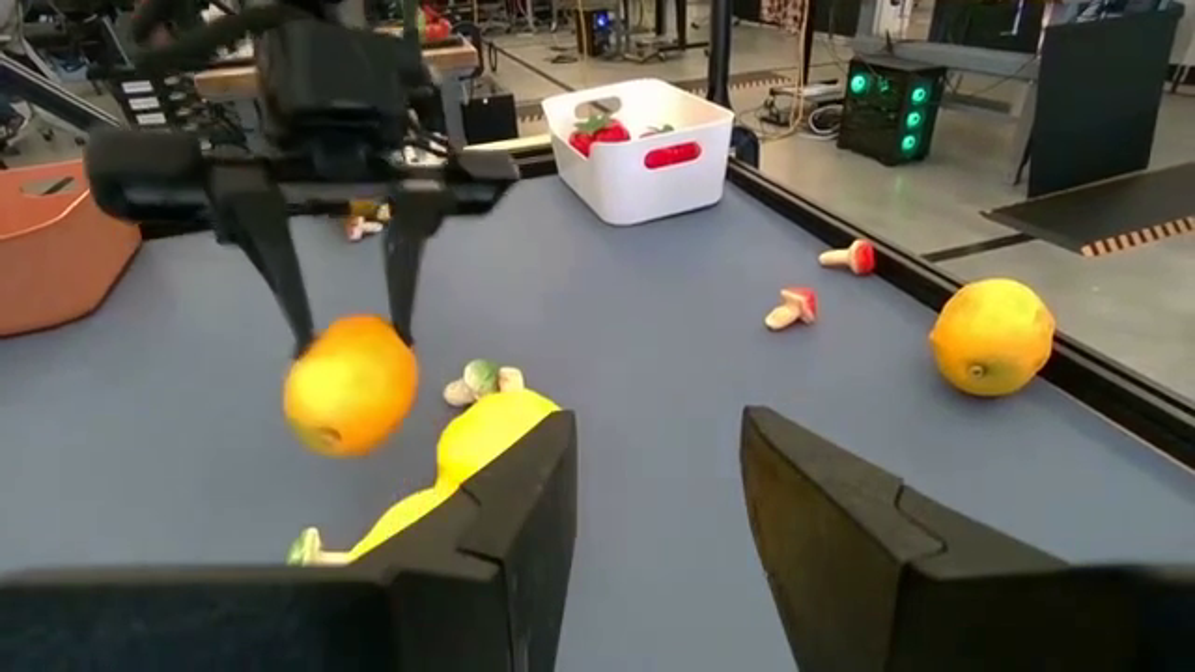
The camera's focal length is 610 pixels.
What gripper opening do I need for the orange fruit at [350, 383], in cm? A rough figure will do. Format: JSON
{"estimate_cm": 6}
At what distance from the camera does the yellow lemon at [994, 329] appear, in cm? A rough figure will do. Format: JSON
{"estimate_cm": 31}
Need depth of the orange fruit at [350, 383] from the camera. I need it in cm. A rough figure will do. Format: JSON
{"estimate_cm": 26}
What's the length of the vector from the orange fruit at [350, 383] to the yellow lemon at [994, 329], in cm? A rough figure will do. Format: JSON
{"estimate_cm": 31}
